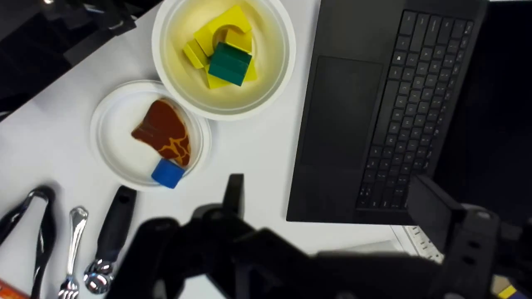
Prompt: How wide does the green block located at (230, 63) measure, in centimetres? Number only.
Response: 4.2

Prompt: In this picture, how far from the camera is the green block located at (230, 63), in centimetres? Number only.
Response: 33.6

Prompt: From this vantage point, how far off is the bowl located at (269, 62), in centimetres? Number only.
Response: 37.8

